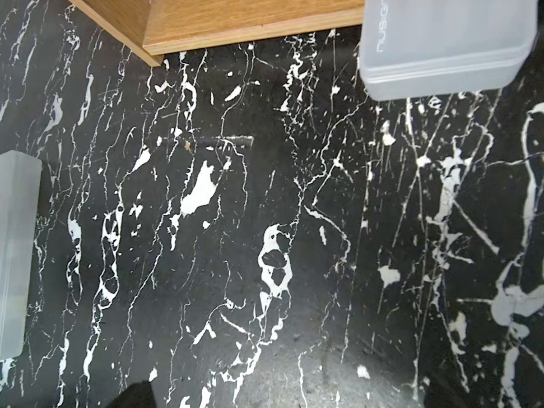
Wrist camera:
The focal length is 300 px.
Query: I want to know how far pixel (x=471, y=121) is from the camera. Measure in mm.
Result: 165 mm
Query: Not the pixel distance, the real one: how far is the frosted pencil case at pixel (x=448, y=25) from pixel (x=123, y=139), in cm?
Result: 27.6 cm
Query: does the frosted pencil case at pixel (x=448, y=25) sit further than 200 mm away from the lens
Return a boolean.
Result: False
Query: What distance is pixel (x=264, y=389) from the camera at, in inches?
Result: 7.3 in
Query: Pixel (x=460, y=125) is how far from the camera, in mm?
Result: 167 mm
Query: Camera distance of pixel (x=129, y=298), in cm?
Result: 25.5 cm
